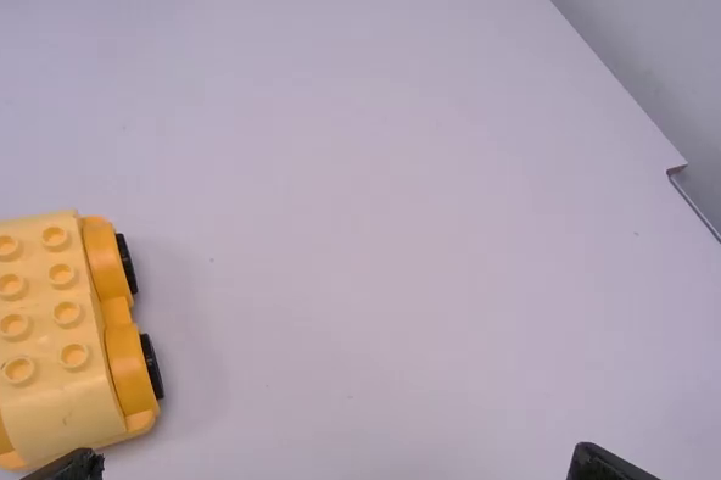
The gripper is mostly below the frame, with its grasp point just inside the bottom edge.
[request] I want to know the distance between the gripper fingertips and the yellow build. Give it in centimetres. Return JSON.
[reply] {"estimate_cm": 10.4}
